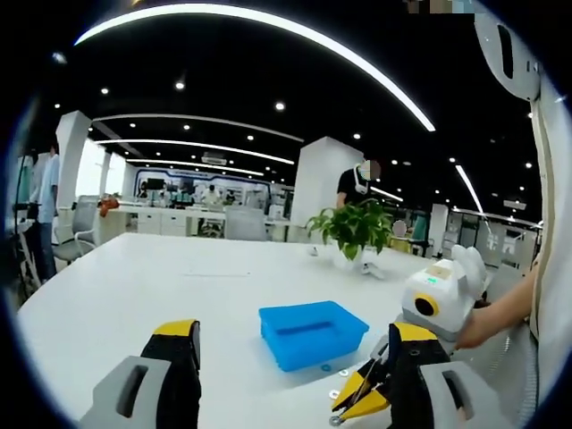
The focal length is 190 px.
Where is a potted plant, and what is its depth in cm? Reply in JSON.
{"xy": [360, 225], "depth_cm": 73.0}
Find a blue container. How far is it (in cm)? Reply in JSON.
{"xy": [305, 335], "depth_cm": 32.4}
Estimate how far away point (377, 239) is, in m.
0.755
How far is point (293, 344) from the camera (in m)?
0.293
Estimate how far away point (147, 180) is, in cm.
373.4
